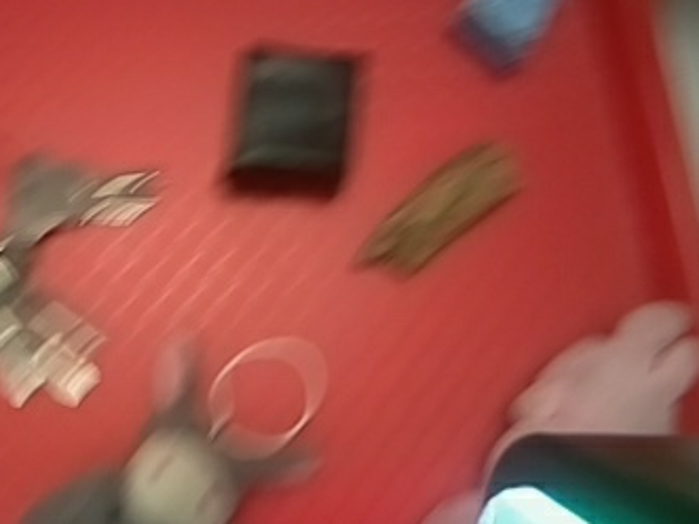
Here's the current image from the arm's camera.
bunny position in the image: (605, 385)
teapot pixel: no teapot in this image
